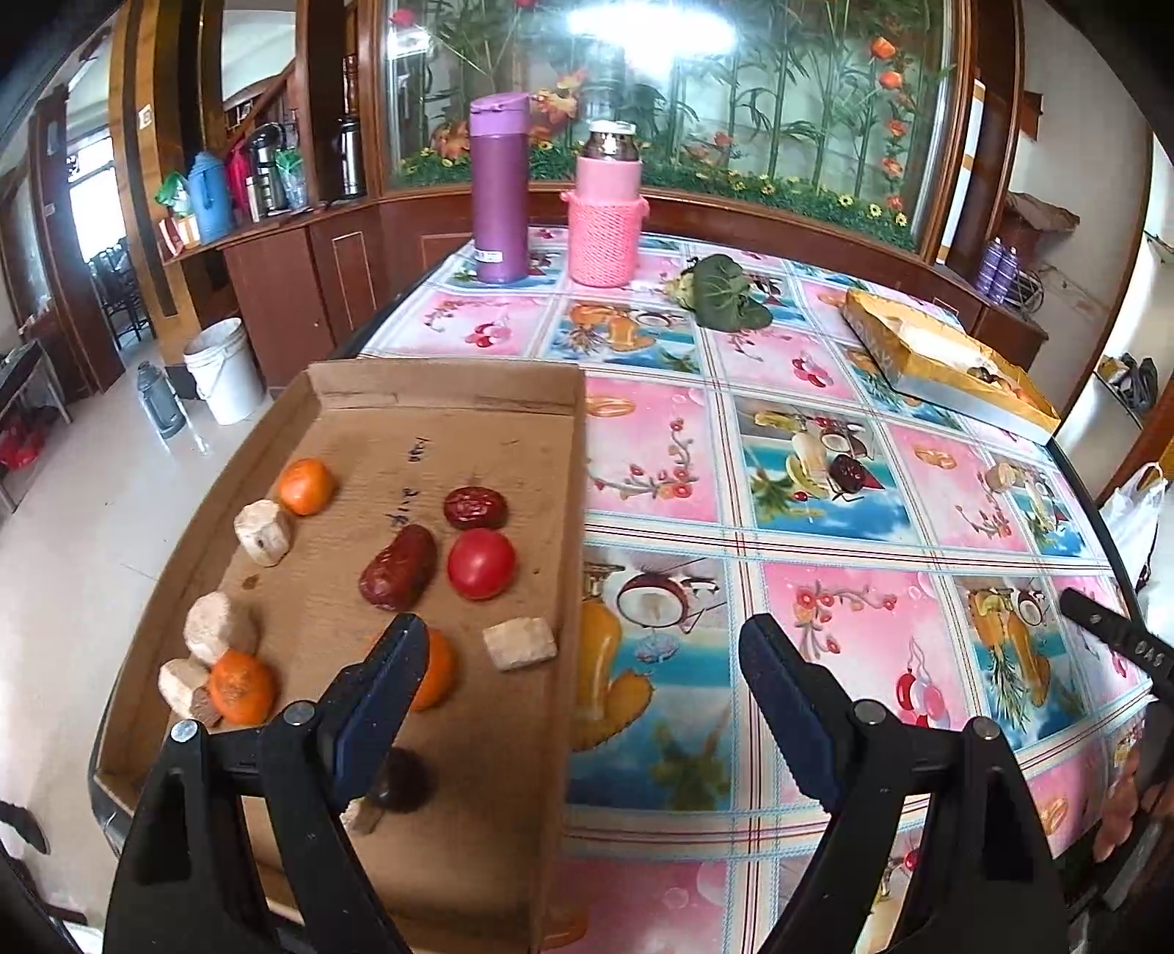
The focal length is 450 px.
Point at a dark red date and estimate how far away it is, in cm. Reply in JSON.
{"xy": [470, 508], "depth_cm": 21.6}
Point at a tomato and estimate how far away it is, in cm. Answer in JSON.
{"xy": [483, 561], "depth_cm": 18.7}
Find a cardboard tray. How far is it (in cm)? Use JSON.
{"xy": [405, 432], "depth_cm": 27.6}
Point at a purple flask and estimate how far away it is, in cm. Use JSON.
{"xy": [499, 120], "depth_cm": 32.5}
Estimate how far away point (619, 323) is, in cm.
39.9
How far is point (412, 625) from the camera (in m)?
0.10
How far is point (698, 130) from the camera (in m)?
0.97
